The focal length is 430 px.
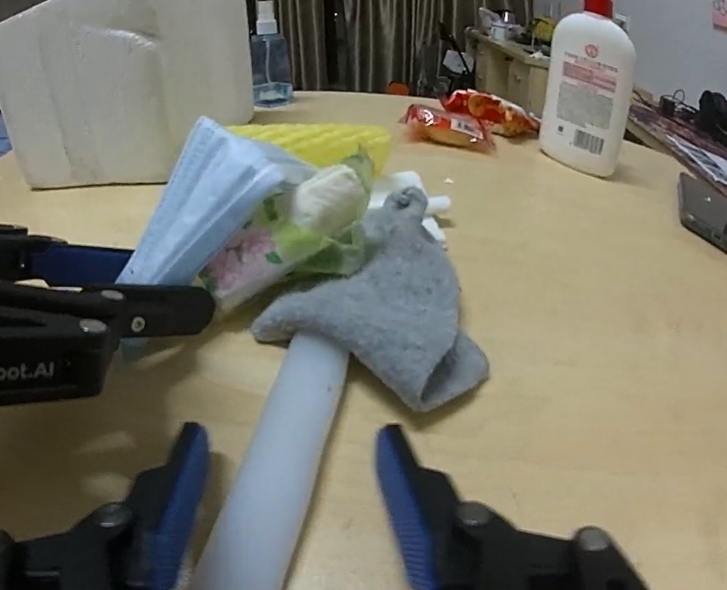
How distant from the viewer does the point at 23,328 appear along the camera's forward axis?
0.241 feet

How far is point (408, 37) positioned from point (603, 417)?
11.830ft

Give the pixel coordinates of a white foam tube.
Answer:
[291, 476]

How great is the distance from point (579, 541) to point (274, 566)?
2.90 inches

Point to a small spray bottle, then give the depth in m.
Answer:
[270, 60], 0.418 m

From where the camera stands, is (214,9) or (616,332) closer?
(616,332)

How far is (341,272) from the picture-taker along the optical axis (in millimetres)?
170

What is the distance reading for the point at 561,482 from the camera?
120mm

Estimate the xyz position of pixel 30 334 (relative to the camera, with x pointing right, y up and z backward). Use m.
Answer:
(-0.071, -0.008, -0.070)

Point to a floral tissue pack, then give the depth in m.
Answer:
(263, 254), 0.150 m

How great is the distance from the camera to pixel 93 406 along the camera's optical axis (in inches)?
5.08

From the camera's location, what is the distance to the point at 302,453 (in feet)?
0.38

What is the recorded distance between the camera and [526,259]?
0.721ft

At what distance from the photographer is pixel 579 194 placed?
0.981 ft

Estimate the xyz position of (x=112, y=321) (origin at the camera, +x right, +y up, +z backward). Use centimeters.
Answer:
(-7.0, -0.7, -10.4)

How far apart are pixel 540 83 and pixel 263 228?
1.60m

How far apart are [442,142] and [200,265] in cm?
27.3

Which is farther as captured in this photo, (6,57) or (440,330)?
(6,57)

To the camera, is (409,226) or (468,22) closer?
(409,226)

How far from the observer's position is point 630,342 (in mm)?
174
